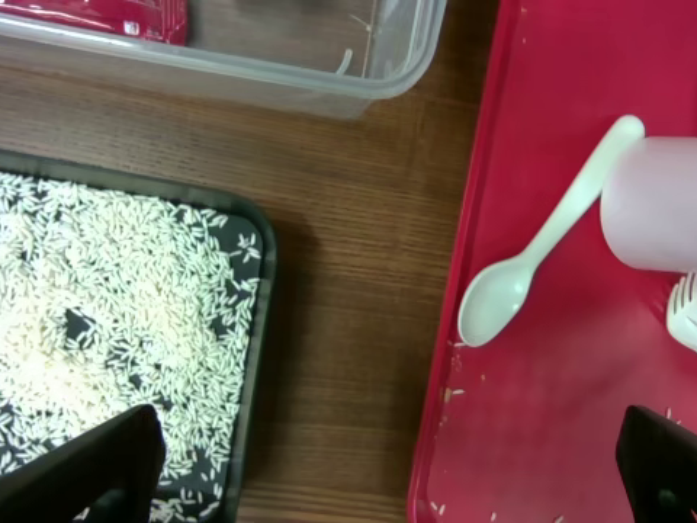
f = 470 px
The arm's lateral step to align the jaws with the spoon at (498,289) is 5.8 cm to the right.
The gap from the gripper tips to the red tray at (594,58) is around 25.4 cm.
The approach-axis offset between the TCP and the spoon is 15.7 cm.
